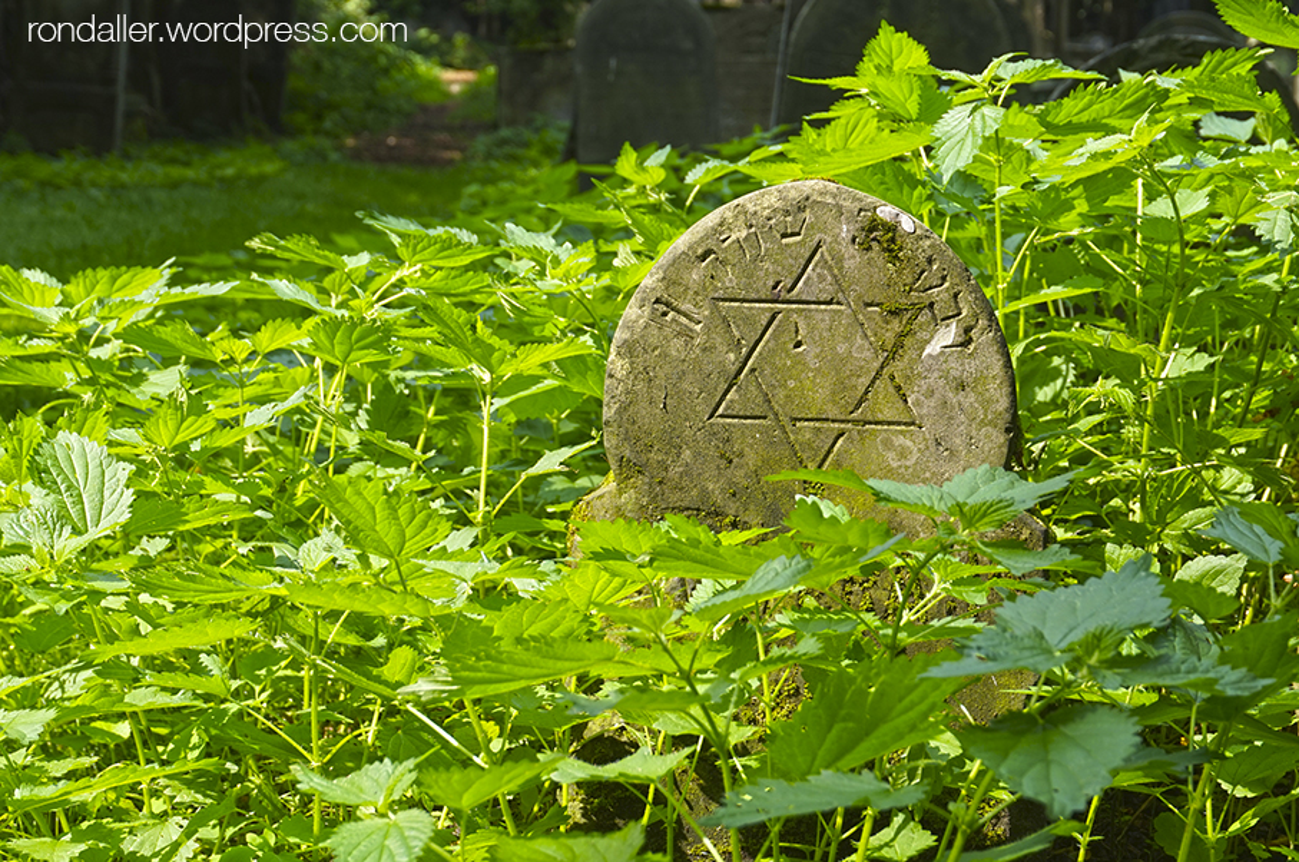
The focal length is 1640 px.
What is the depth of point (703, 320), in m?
1.47
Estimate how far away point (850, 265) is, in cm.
144.1
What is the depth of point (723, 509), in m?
1.50
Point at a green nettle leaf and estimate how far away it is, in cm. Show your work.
Pixel: (1063, 623)
Edge pixels: (928, 675), (1160, 586)
Size in the image = sqrt((1160 - 928)**2 + (675 - 586)**2) = 248 px
Actual size ~ 15.6 cm
Distance = focal length * actual size / size in the image = 1640 * 15.6 / 248 = 103.2 cm
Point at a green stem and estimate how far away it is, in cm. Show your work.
Pixel: (315, 725)
Edge pixels: (315, 616), (315, 836)
Size in the image = 836 - 616 = 220 px
Actual size ~ 17.5 cm
Distance = focal length * actual size / size in the image = 1640 * 17.5 / 220 = 130.5 cm
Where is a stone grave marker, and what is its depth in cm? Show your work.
Pixel: (801, 361)
Edge pixels: (607, 413), (990, 310)
Size in the image = sqrt((990 - 607)**2 + (413 - 310)**2) = 397 px
Actual size ~ 35.2 cm
Distance = focal length * actual size / size in the image = 1640 * 35.2 / 397 = 145.4 cm
